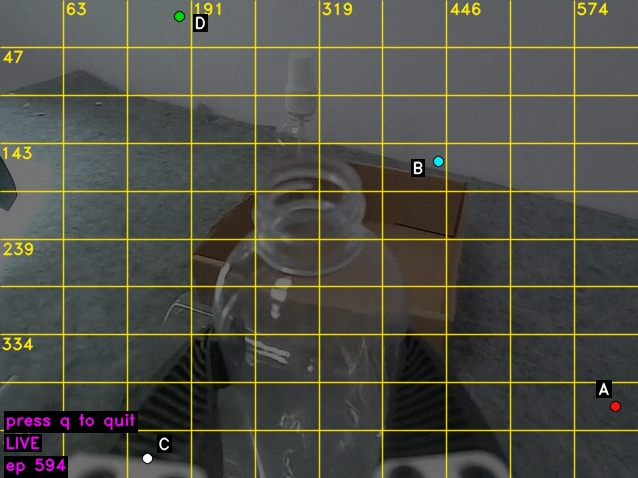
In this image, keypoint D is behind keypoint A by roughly 337 mm.
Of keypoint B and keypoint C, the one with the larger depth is keypoint B.
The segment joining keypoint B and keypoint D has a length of 403 mm.
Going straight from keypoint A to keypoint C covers 298 mm.
